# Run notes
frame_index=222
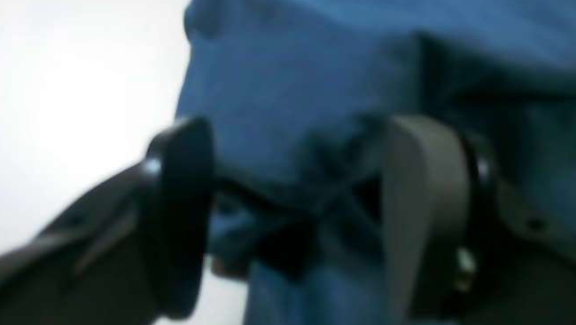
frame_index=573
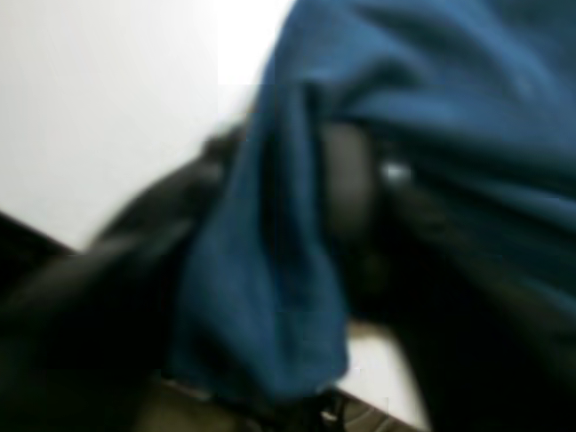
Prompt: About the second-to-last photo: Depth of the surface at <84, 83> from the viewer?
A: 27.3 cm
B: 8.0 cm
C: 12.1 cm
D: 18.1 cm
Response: D: 18.1 cm

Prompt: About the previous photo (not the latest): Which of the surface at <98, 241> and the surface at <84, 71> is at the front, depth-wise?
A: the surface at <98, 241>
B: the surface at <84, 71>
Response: A: the surface at <98, 241>

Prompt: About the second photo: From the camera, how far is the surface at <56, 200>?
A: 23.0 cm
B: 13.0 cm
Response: B: 13.0 cm

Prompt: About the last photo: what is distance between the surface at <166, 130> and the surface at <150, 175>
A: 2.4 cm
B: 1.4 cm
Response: B: 1.4 cm

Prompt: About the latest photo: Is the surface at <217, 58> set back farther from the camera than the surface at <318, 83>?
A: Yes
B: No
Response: A: Yes

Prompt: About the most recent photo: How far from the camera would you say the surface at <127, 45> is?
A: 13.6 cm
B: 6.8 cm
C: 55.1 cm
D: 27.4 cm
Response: A: 13.6 cm

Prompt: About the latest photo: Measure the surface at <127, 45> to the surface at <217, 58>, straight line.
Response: 2.6 cm

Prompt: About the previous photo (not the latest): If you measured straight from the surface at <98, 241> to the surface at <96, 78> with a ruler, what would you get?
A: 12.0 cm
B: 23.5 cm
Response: A: 12.0 cm

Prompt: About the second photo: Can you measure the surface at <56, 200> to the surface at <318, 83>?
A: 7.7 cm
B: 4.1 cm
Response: A: 7.7 cm

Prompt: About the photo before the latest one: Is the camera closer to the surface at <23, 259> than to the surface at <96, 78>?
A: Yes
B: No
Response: A: Yes

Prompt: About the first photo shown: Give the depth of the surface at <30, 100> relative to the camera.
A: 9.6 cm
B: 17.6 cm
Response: B: 17.6 cm

